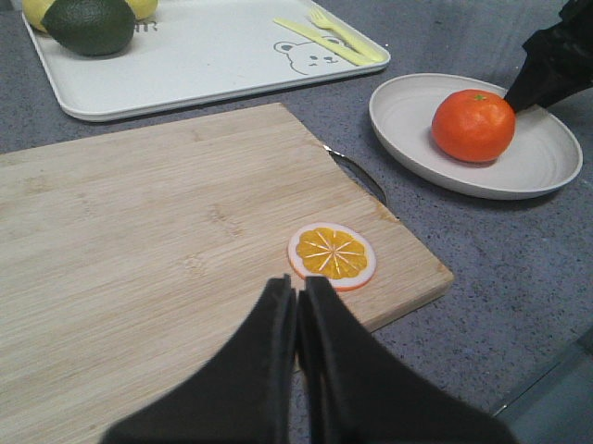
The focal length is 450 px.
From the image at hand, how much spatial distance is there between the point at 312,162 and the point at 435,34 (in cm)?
40.8

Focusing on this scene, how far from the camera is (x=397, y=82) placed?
48.8 centimetres

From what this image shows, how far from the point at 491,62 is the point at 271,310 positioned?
24.42 inches

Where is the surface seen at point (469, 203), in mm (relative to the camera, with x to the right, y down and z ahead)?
(147, 2, 391)

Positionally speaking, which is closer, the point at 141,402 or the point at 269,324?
the point at 269,324

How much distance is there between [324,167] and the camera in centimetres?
37.5

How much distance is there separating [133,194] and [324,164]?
0.152 meters

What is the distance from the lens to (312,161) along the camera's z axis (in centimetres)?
38.0

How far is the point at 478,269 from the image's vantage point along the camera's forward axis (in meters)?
0.332

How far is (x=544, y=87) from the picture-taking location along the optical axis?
0.447 m

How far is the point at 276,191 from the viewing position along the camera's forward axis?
0.346 meters

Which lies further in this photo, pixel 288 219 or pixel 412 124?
pixel 412 124

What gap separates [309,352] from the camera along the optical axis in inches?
4.04

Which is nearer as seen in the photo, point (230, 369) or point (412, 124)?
point (230, 369)

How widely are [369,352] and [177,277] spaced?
214mm

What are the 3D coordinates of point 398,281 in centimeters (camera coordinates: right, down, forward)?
(6.6, 5.2, 29.4)

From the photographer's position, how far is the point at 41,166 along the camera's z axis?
0.335m

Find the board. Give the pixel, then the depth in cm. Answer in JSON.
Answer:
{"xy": [140, 240], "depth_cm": 29.5}
